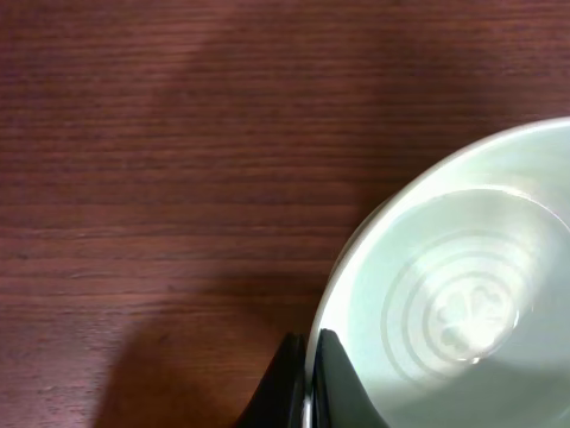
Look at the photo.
The point at x=97, y=333 is how far from the camera? I need it in mm. Leave out the unit.
134

Has the point at x=396, y=199 got more than 300 mm of space between it and the camera?
No.

Is the camera more than 200 mm away from the point at x=283, y=241?
No.

How much distance separates the camera from the point at x=39, y=62? I need it in mm. Leave out the unit.
120

Hey, which is nearer the camera, the point at x=347, y=165 or the point at x=11, y=407?
point at x=347, y=165

Does the point at x=276, y=231 lie beyond 240 mm of the camera?
No.

How much distance lies between the point at x=39, y=62 and the point at x=97, y=333, point to point? I need it in mm. Leave out the unit.
87

